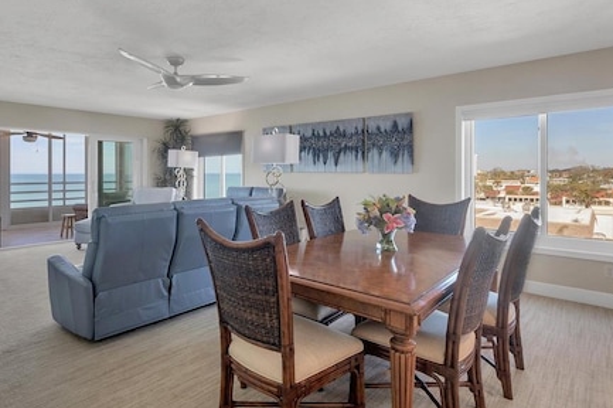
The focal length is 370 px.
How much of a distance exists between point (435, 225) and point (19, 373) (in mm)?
3318

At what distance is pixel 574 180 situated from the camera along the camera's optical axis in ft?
13.4

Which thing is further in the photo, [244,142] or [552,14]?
[244,142]

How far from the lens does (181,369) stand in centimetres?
243

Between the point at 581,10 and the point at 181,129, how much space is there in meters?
6.52

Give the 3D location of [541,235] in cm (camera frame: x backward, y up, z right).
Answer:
(-428, -30, 239)

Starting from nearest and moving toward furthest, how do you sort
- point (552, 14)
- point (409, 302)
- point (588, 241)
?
point (409, 302) → point (552, 14) → point (588, 241)

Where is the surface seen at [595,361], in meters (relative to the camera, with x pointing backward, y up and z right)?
(-2.84, -1.01, 1.87)

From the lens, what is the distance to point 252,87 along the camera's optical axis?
4.84 m

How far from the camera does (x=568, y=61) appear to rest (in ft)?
12.8

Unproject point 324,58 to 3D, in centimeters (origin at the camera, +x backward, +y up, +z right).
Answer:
(-373, 148, 17)

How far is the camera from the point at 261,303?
5.07 ft

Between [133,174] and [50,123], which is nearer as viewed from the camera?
[50,123]

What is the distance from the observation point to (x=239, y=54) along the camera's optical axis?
3.46 m

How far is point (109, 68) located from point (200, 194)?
417cm

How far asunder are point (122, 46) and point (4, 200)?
271 inches

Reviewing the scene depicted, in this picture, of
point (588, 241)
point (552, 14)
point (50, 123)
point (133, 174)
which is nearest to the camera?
point (552, 14)

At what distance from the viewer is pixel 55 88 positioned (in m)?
4.51

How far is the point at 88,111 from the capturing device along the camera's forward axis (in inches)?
249

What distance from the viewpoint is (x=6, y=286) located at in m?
3.82

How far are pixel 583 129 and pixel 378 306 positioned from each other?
3.57 m

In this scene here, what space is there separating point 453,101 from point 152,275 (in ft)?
12.5

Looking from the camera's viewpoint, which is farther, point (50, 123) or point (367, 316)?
point (50, 123)
